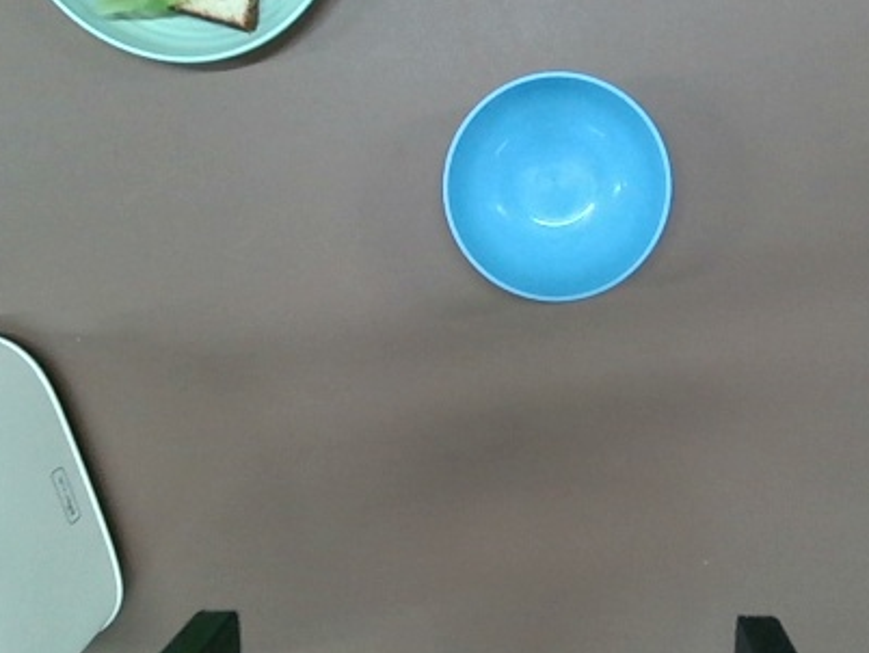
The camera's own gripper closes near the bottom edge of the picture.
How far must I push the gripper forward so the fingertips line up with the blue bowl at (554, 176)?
0.384 m

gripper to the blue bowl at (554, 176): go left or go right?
right

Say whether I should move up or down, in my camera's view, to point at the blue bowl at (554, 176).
up

